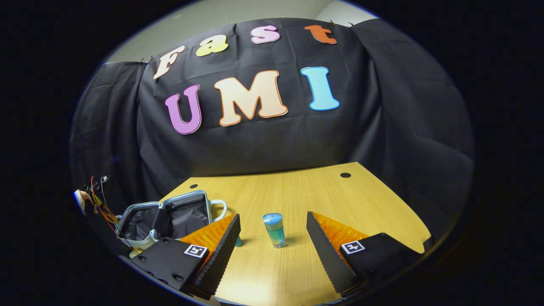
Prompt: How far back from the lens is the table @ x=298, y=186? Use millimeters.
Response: ~606 mm

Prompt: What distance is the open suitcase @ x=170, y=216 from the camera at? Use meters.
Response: ~0.402 m

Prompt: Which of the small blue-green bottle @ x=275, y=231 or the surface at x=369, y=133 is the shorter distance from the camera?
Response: the small blue-green bottle @ x=275, y=231

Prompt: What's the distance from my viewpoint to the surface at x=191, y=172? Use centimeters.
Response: ~83.6 cm

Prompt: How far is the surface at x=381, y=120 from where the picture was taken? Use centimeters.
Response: ~62.8 cm

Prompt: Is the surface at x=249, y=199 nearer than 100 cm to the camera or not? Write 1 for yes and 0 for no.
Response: 1

